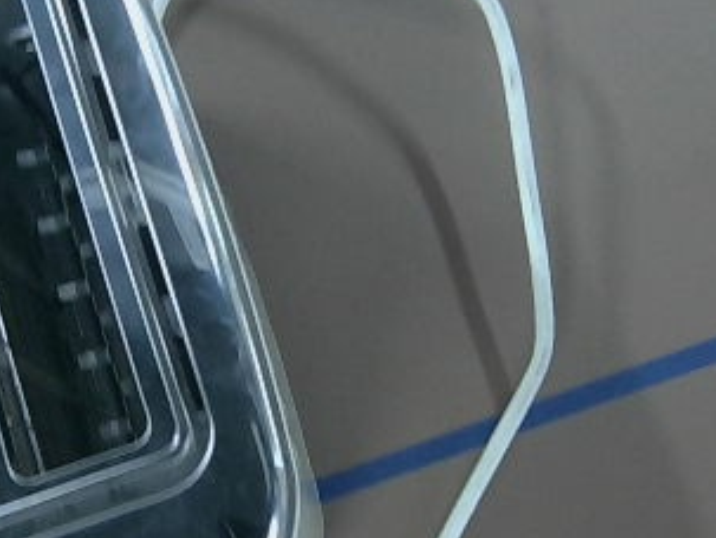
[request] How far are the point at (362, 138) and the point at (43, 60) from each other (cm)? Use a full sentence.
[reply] The point at (43, 60) lies at a distance from the point at (362, 138) of about 20.8cm.
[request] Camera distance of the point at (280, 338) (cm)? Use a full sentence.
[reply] The camera is separated from the point at (280, 338) by 47.2cm.
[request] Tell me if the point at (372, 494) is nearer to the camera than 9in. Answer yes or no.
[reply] no
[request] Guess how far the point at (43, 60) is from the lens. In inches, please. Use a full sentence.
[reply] The point at (43, 60) has a depth from the camera of 12.2in.
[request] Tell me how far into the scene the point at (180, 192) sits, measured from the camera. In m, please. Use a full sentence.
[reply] Relative to the camera, the point at (180, 192) sits at a depth of 0.296m.
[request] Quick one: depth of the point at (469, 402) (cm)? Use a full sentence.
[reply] From the viewpoint of this photo, the point at (469, 402) is 46.3cm away.
